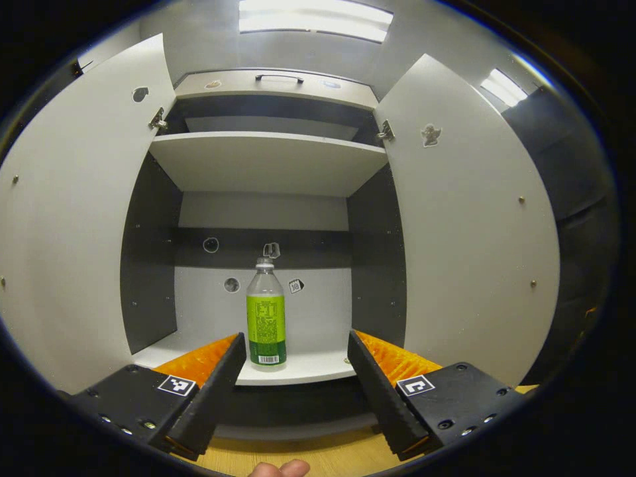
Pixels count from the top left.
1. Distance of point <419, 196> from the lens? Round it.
Roughly 0.32 m.
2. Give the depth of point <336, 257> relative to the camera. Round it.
Roughly 0.59 m.
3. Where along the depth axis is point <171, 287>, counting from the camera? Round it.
Roughly 0.43 m.
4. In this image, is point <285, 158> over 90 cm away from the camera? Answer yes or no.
No.
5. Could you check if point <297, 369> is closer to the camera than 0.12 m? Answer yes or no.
No.
